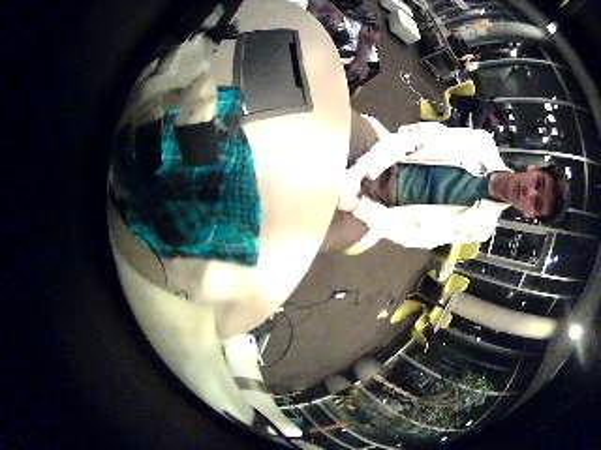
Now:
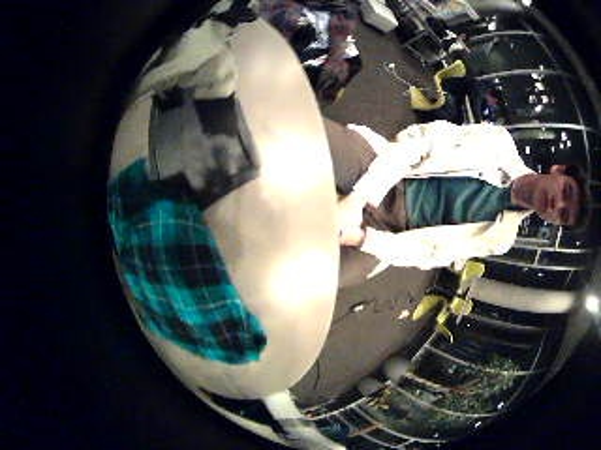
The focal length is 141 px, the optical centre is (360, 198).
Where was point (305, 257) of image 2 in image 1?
[321, 169]
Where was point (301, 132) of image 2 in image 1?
[336, 97]
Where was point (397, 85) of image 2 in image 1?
[409, 94]
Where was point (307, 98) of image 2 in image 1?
[342, 80]
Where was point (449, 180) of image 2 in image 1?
[435, 167]
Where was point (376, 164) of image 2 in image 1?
[378, 147]
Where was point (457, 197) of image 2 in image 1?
[441, 182]
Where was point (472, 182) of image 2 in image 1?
[454, 170]
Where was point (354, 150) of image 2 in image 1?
[362, 133]
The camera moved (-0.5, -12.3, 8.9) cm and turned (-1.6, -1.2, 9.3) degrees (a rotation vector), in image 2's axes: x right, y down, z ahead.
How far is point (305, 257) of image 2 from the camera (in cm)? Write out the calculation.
In image 1: (321, 169)
Lens distortion: too large to triangulate
Estimated depth ≈ 16.3 cm
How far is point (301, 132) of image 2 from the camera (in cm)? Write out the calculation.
In image 1: (336, 97)
Lens distortion: too large to triangulate
Estimated depth ≈ 15.9 cm
